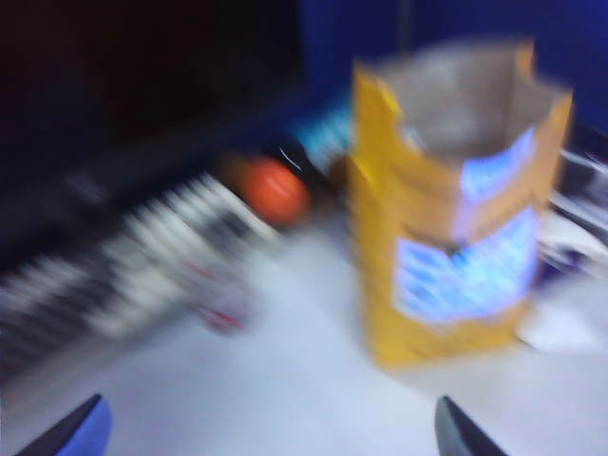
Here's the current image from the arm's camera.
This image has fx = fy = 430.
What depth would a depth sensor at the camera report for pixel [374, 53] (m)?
0.815 m

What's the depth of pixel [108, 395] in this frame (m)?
0.459 m

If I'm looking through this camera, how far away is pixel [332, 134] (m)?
0.697 m

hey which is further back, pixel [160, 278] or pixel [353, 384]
pixel [160, 278]

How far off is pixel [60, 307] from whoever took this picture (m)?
0.495 m

